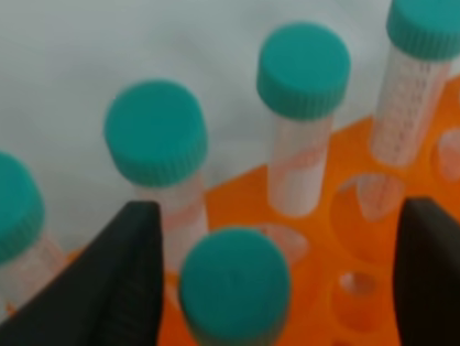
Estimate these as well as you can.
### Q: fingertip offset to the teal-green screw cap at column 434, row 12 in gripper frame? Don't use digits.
Right four centimetres, up three centimetres and forward six centimetres.

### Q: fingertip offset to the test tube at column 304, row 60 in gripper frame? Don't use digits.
Right one centimetre, up two centimetres and forward five centimetres.

